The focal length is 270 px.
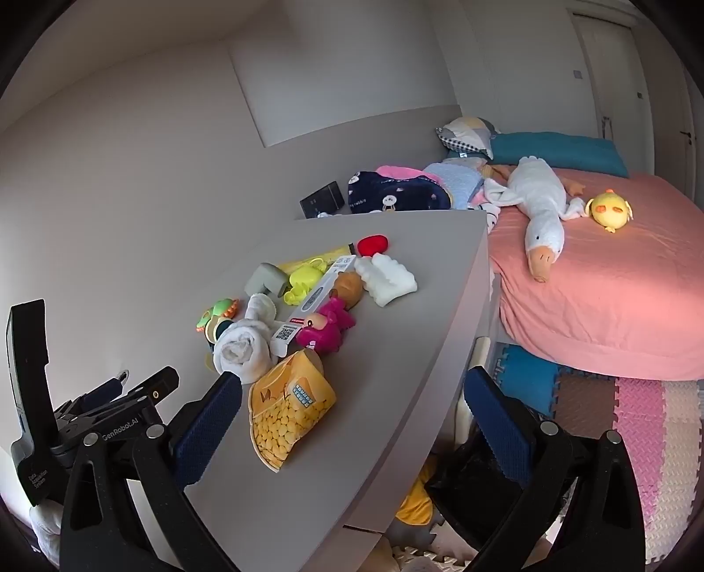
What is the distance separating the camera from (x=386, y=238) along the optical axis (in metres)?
0.44

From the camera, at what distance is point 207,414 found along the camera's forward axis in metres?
0.07

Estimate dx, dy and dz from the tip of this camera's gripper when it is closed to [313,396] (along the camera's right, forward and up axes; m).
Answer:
(-0.029, 0.053, -0.035)

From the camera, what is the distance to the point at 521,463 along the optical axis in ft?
0.18

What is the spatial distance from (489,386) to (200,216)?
0.59 meters

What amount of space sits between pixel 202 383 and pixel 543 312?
920 mm

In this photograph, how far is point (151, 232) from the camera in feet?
1.35

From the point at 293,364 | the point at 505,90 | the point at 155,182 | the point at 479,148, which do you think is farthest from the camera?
the point at 505,90

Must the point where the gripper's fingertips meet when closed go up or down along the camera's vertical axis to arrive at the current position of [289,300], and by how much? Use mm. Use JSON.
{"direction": "up", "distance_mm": 31}

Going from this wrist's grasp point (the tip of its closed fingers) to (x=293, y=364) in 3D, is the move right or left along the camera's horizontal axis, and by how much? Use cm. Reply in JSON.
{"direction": "left", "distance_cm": 4.8}

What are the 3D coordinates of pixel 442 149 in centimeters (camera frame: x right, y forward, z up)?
(64.0, 165.9, 105.1)

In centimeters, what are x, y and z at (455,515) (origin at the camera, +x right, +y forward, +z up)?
(29.7, 54.6, -63.5)

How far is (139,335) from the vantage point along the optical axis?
411 mm

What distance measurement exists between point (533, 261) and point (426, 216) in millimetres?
436

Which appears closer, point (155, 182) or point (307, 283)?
point (307, 283)

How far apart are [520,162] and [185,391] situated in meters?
1.48

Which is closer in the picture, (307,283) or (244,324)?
(244,324)

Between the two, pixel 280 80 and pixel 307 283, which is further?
pixel 280 80

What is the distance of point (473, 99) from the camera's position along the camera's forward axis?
2041 mm

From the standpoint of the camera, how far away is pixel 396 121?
1110 millimetres

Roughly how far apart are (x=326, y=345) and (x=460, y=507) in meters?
0.73

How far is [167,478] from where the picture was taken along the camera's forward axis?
0.04 metres

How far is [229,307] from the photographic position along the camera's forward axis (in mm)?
377

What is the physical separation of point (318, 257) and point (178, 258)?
1.016 feet

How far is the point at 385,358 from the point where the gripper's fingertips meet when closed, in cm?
12.1

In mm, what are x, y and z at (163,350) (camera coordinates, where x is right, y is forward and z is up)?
(-327, 377, -94)

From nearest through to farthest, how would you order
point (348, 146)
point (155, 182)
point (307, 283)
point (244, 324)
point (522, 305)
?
1. point (244, 324)
2. point (307, 283)
3. point (155, 182)
4. point (522, 305)
5. point (348, 146)
